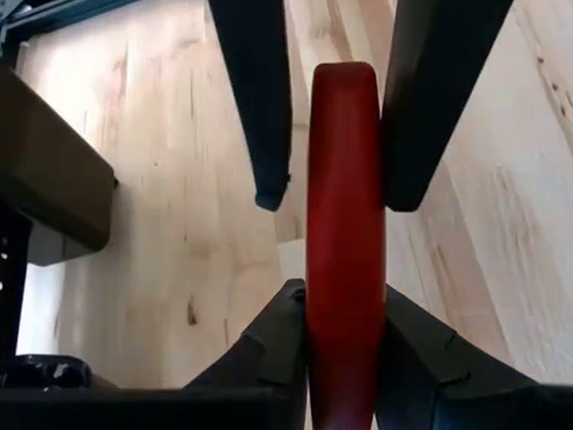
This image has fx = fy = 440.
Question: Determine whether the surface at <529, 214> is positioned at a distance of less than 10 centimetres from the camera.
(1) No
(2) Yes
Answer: (1) No

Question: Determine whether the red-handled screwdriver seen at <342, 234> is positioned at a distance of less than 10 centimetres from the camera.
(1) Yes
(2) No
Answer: (1) Yes

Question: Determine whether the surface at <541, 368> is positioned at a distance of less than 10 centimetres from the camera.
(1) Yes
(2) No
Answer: (2) No

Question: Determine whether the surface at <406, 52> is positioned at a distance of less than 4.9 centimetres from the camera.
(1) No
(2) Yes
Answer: (1) No

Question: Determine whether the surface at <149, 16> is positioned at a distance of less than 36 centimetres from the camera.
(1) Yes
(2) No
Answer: (2) No

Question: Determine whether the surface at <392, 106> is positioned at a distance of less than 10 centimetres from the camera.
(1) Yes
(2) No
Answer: (1) Yes

